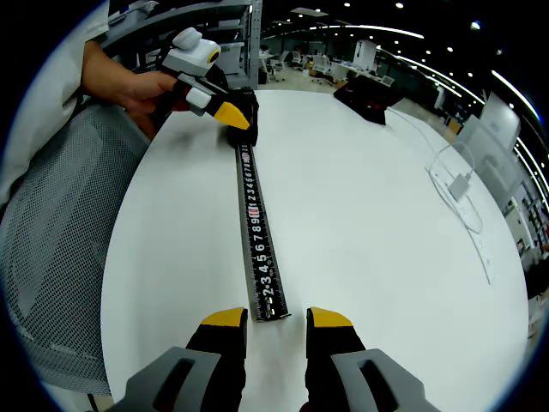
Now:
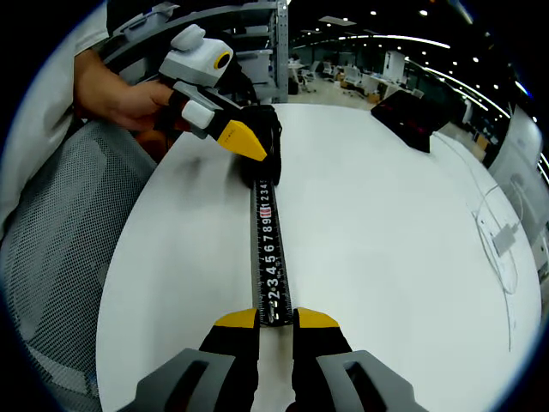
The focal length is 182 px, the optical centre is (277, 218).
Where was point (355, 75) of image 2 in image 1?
[324, 63]
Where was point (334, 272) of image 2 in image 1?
[304, 198]
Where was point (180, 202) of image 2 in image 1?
[178, 165]
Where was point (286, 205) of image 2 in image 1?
[263, 159]
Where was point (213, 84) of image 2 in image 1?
[204, 74]
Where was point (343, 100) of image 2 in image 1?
[312, 88]
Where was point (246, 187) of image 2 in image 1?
[232, 148]
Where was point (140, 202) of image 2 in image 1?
[139, 171]
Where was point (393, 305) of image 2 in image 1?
[355, 221]
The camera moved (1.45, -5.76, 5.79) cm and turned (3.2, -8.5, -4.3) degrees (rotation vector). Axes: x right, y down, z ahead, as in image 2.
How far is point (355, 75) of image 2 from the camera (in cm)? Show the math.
Match in image 1: (324, 63)
Lens distortion: too large to triangulate
Estimated depth: about 290.7 cm
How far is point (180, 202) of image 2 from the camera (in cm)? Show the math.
Match in image 1: (178, 165)
Lens distortion: too large to triangulate
Estimated depth: about 20.9 cm
